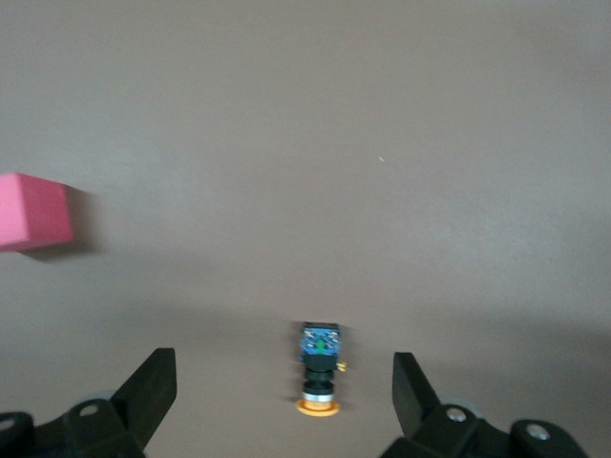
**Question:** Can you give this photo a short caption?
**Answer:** Gripper above a sparsely filled grey surface

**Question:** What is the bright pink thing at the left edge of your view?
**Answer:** It is a pink block shaped like a cube, partly cut off by the edge of the view.

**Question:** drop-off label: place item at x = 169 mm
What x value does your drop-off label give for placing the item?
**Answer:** The label gives an x value of 169 mm.

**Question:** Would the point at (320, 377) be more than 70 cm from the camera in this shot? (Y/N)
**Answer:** N.

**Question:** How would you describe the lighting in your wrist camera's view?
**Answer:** The lighting is dim and soft, with faint shadows on the surface.

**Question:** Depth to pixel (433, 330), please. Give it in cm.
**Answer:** 35.7

